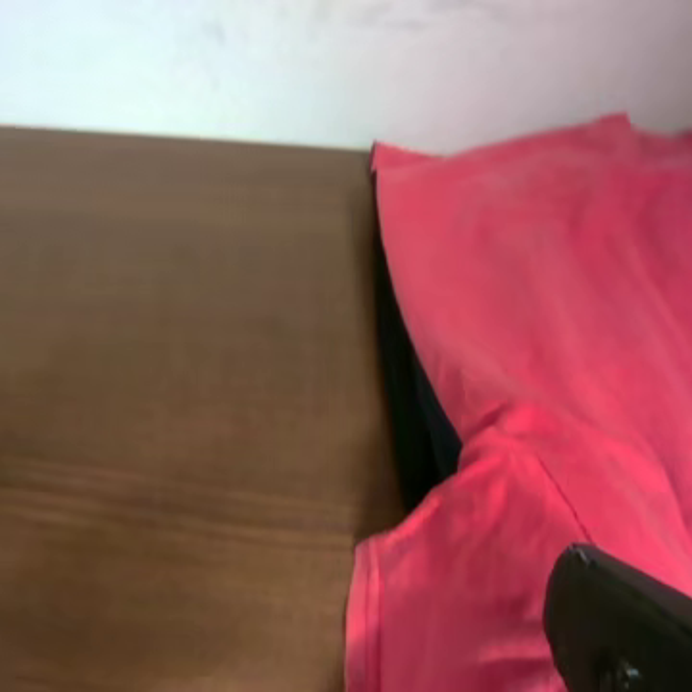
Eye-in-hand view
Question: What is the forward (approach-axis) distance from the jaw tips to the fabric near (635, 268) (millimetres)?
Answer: 297 mm

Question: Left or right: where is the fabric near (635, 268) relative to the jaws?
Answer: right

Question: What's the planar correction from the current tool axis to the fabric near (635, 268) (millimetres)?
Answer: 232 mm right; 45 mm down

